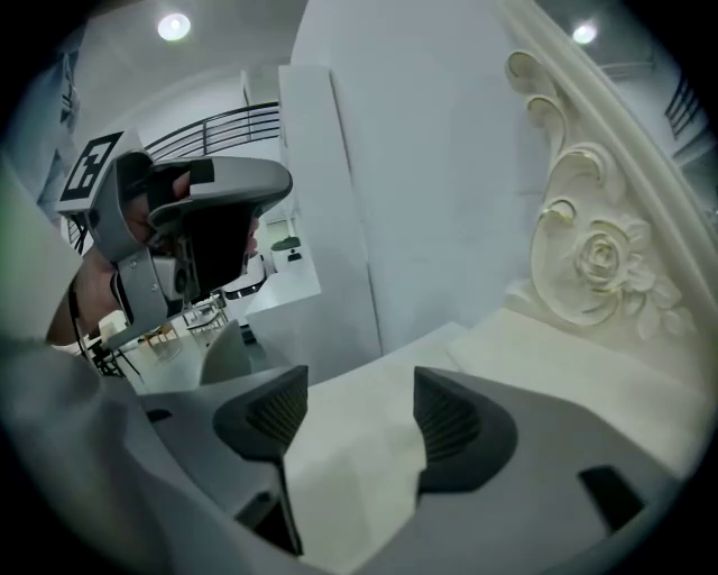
Determine whether the spot at (429,418) or the spot at (336,404) is closer to the camera.

the spot at (429,418)

Report the depth value at the spot at (259,315).

about 649 mm

Please determine how far apart the spot at (371,391) and the spot at (336,404) are.

about 56 mm

How much is the distance from the spot at (429,418) to the spot at (208,320)?

about 2379 mm

Which has the larger distance to the camera, the spot at (208,320) or the spot at (392,356)?

the spot at (208,320)

How far is the spot at (330,261) from me, looking through this camera?

about 712 mm

